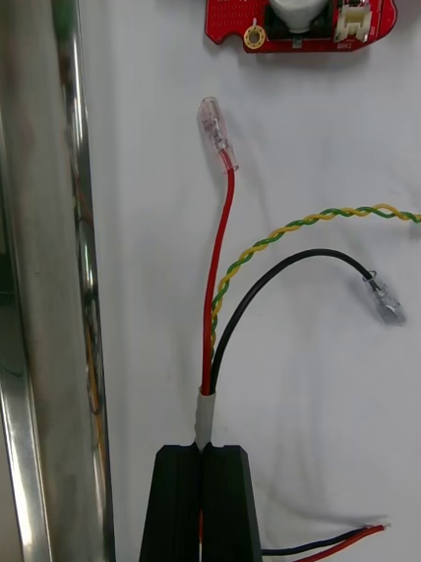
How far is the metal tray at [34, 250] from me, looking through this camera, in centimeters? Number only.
11.3

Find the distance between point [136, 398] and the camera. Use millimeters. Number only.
147

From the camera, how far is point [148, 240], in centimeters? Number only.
13.1

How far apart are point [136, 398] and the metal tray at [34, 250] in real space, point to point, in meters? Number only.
0.067

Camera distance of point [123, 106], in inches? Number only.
4.8

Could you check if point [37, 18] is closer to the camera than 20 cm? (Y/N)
Y

